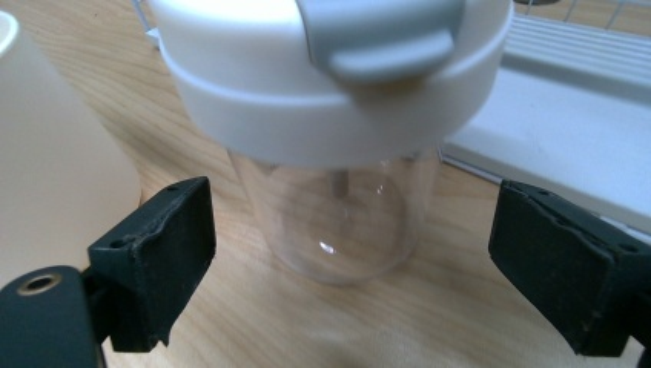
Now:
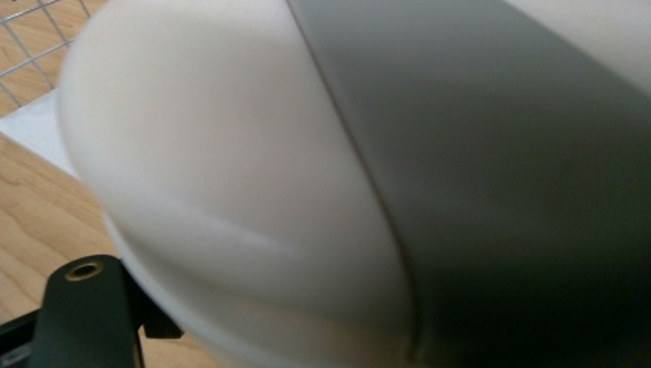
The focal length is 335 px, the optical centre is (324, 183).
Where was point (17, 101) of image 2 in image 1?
[154, 24]
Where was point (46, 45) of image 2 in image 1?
out of view
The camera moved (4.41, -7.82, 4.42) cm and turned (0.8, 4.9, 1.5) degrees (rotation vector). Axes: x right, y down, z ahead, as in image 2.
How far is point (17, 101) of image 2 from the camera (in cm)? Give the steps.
Match in image 1: (154, 24)
Lens distortion: small
Without the rotation = (154, 24) rotated by (-0.8, -4.9, -1.5) degrees = (113, 27)
Parallax in x = 113 − 17 = 96 px
Pixels from centre = 113 − 324 = -211 px
Depth = (focal length × move right − pixels from centre × move ahead) / parallax = (335 × 4.41 − (-211) × 4.42) / 96 = (1477.35 − (-932.62)) / 96 = 2409.97 / 96 = 25.1 cm
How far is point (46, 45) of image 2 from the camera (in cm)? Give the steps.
Match in image 1: out of view, so can't triangulate
Estimated depth ≈ 31.9 cm
